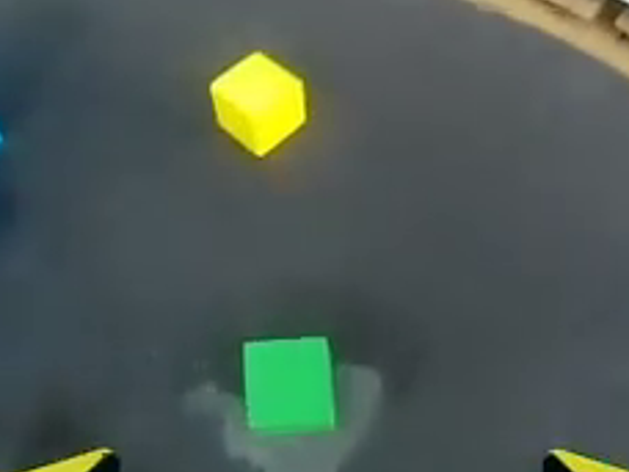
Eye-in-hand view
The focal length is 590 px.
Q: How wide is the yellow cube @ <257, 95> from the gripper's point of view? Tell me briefly.
A: The breadth of the yellow cube @ <257, 95> is about 4 centimetres.
Q: How far is the yellow cube @ <257, 95> from where the picture was taken? Tell me briefly.
A: The distance between the lens and the yellow cube @ <257, 95> is 25 centimetres.
